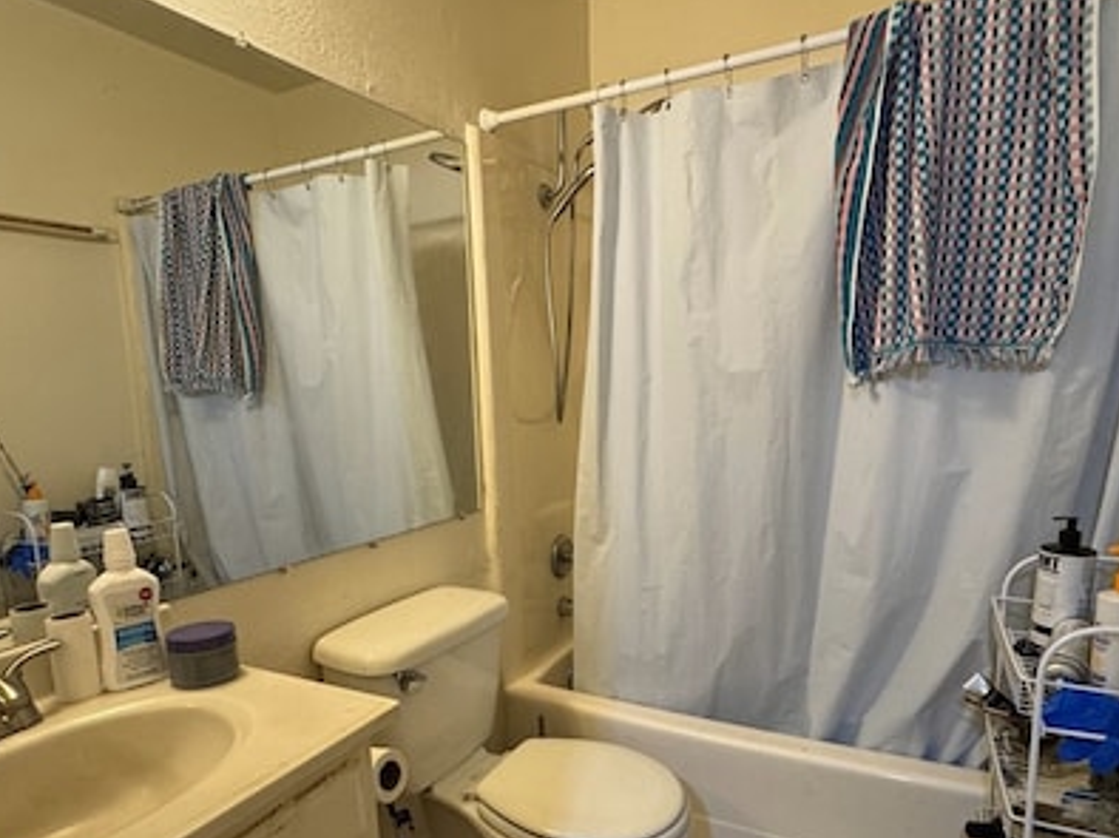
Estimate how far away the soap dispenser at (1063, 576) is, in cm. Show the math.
Edge pixels: (1068, 516), (1054, 634)
Actual size ≈ 18.0 cm
Size in the image = √((1068 - 1054)² + (634 - 516)²) = 119 px
Focal length ≈ 740 px
Depth = focal length × actual size / size in the image = 740 × 18.0 / 119 = 111.9 cm
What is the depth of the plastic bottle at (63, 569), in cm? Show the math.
Edge pixels: (72, 523), (50, 616)
Actual size ≈ 13.2 cm
Size in the image = √((72 - 50)² + (616 - 523)²) = 96 px
Depth = focal length × actual size / size in the image = 740 × 13.2 / 96 = 101.8 cm
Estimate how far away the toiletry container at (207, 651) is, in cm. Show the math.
Edge pixels: (165, 655), (239, 655)
Actual size ≈ 10.3 cm
Size in the image = 239 - 165 = 74 px
Depth = focal length × actual size / size in the image = 740 × 10.3 / 74 = 103.0 cm
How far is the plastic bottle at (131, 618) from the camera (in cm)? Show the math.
Edge pixels: (119, 524), (131, 689)
Actual size ≈ 22.8 cm
Size in the image = √((131 - 119)² + (689 - 524)²) = 165 px
Depth = focal length × actual size / size in the image = 740 × 22.8 / 165 = 102.3 cm
